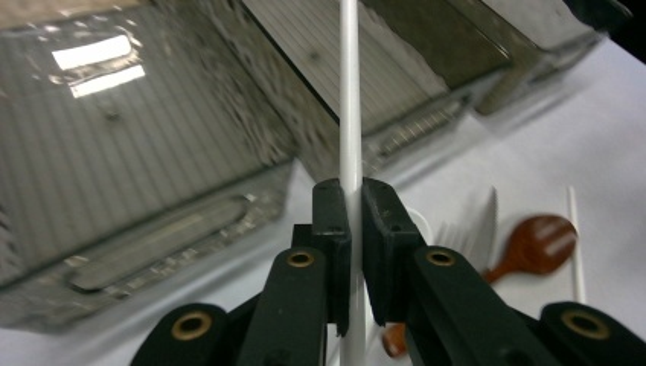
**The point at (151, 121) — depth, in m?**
About 0.247 meters

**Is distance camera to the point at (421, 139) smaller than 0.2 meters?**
Nope

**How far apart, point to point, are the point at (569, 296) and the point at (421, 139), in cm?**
About 15.6 centimeters

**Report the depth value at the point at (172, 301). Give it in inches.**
About 7.5 inches

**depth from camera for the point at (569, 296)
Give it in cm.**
About 23.8 centimeters

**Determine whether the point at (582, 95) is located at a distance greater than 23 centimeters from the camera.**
Yep

